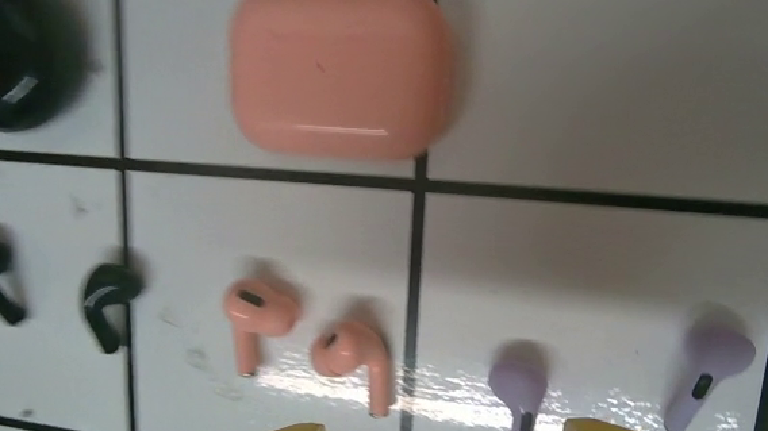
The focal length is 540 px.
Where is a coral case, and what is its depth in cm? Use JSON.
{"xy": [341, 68], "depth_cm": 13.3}
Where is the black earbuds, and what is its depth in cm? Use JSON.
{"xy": [108, 303], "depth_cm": 17.3}
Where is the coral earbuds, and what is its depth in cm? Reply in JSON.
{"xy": [257, 320], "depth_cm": 16.0}
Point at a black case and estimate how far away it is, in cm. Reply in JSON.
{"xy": [27, 50], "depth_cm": 16.0}
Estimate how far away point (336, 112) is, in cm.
13.7
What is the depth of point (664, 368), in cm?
14.8
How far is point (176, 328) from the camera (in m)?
0.18
